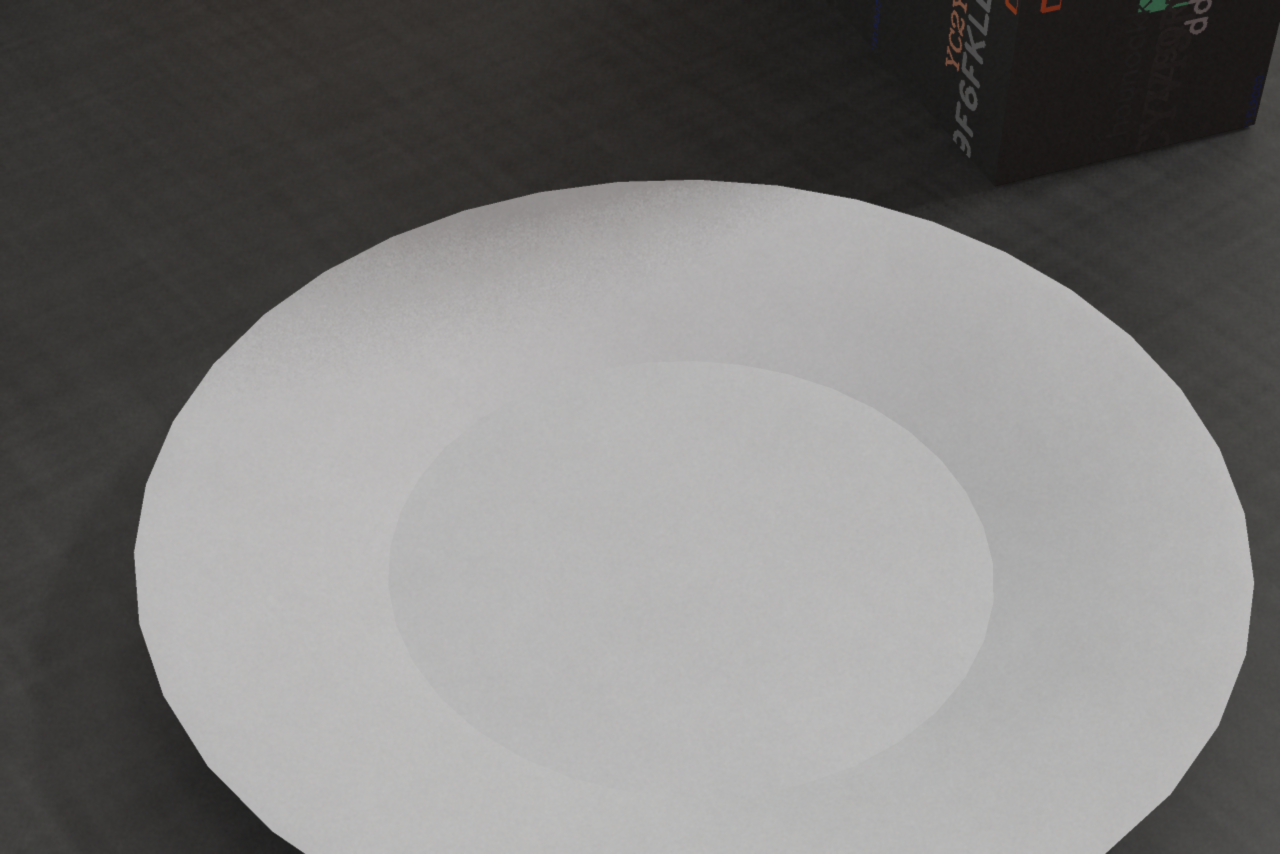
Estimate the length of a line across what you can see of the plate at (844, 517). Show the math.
Real size ≈ 16.3 cm
Opposite edges: (141, 517), (1244, 517)
Size in the image = 1244 − 141 = 1103 px
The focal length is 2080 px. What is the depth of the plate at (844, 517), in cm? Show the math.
Distance from the camera = focal length × real size ÷ size in the image = 2080 × 16.3 ÷ 1103 = 30.7 cm
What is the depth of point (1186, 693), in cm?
28.3
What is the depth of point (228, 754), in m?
0.274
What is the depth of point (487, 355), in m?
0.347
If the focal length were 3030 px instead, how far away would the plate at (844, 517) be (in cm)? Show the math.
Distance from the camera = focal length × real size ÷ size in the image = 3030 × 16.3 ÷ 1103 = 44.8 cm
